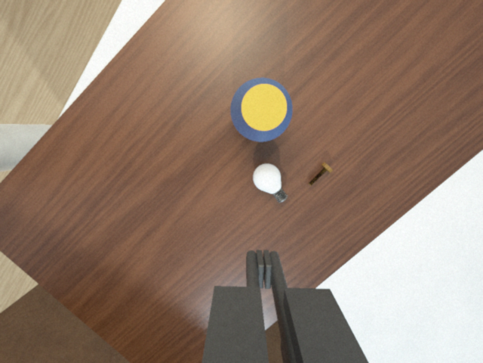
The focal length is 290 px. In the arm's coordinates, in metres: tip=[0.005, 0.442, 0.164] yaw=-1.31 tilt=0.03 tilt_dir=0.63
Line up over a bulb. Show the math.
Bulb: pixel (269, 181)
Spot straight below the gripper: (251, 186)
Gap right in the image ≈ 0.016 m
Gap up in the image ≈ 0.011 m
Image right, in the arm's axes = (cos(yaw), sin(yaw)) = (cos(-1.31), sin(-1.31)) = (0.258, -0.966)
Image up, in the arm's axes = (-sin(yaw), cos(yaw)) = (0.966, 0.258)
Move = gap right * image right + gap up * image up = 0.016 * (0.258, -0.966) + 0.011 * (0.966, 0.258) = (0.015, -0.013) m
Target = tip + move = (0.005, 0.442) + (0.015, -0.013) = (0.020, 0.429) m
Distance to move = sqrt(0.015^2 + (-0.013)^2) = 0.01985 m
Lined up before moving (within 0.02 m)? 0.01985 < 0.02, so yes
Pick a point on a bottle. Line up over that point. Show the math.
Bottle: pixel (261, 110)
Spot straight below the gripper: (251, 186)
Gap right in the image ≈ 0.001 m
Gap up in the image ≈ 0.071 m
Image right, in the arm's axes = (cos(yaw), sin(yaw)) = (cos(-1.31), sin(-1.31)) = (0.258, -0.966)
Image up, in the arm's axes = (-sin(yaw), cos(yaw)) = (0.966, 0.258)
Move = gap right * image right + gap up * image up = 0.001 * (0.258, -0.966) + 0.071 * (0.966, 0.258) = (0.069, 0.017) m
Target = tip + move = (0.005, 0.442) + (0.069, 0.017) = (0.074, 0.459) m
Distance to move = sqrt(0.069^2 + 0.017^2) = 0.071 m
Lined up before moving (within 0.02 m)? 0.071 >= 0.02, so no
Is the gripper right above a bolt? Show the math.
Bolt: pixel (321, 173)
Spot straight below the gripper: (251, 186)
Gap right in the image ≈ 0.069 m
Gap up in the image ≈ 0.017 m
Image right, in the arm's axes = (cos(yaw), sin(yaw)) = (cos(-1.31), sin(-1.31)) = (0.258, -0.966)
Image up, in the arm's axes = (-sin(yaw), cos(yaw)) = (0.966, 0.258)
Move = gap right * image right + gap up * image up = 0.069 * (0.258, -0.966) + 0.017 * (0.966, 0.258) = (0.034, -0.062) m
Target = tip + move = (0.005, 0.442) + (0.034, -0.062) = (0.039, 0.380) m
Distance to move = sqrt(0.034^2 + (-0.062)^2) = 0.071 m
Lined up (within 0.02 m)? 0.071 >= 0.02, so no
